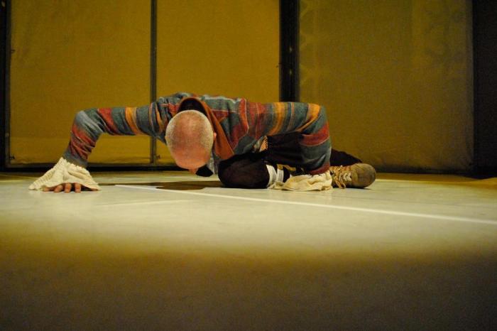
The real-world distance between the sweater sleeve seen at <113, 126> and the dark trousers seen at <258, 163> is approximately fifty-four centimetres.
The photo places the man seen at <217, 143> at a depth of two hundred fourteen centimetres.
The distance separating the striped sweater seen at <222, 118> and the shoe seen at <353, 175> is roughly fifty-eight centimetres.
